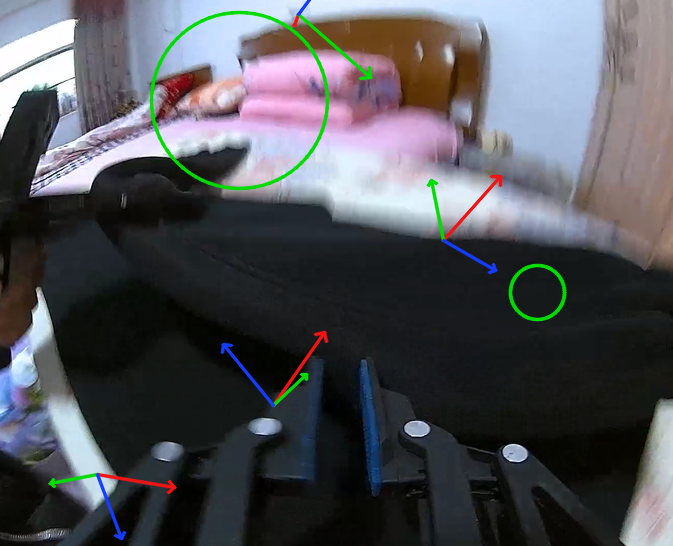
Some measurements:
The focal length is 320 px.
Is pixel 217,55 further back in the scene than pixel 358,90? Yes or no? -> Yes.
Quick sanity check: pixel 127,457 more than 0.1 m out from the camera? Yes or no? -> Yes.
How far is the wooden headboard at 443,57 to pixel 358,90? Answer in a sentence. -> The distance from the wooden headboard at 443,57 to pixel 358,90 is 0.55 m.
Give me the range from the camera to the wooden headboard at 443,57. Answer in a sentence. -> Measured from the camera, the wooden headboard at 443,57 is 1.23 m away.
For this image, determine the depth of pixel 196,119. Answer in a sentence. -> From the lens, pixel 196,119 is about 1.64 m away.
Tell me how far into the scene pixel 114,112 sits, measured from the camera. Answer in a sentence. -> Relative to the camera, pixel 114,112 sits at a depth of 2.65 m.
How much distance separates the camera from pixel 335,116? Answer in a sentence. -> The camera is separated from pixel 335,116 by 1.16 m.
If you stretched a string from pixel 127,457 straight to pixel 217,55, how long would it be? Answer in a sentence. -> The direct distance between pixel 127,457 and pixel 217,55 works out to 2.92 m.
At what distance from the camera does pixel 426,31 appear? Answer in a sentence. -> Seen from the camera, pixel 426,31 lies at a depth of 1.23 m.
